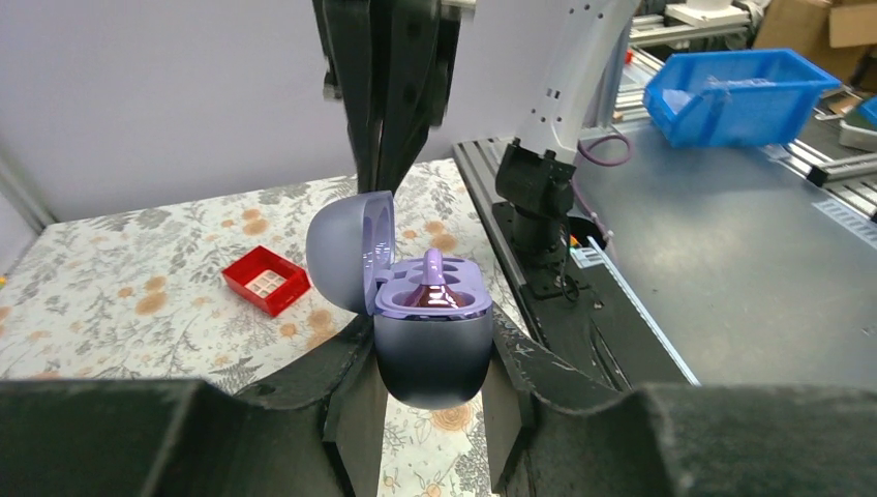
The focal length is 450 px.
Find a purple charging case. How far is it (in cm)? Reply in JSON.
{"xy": [433, 342], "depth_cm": 9.3}
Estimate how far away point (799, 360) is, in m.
0.460
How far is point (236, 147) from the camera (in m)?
0.761
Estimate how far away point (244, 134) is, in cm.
74.9
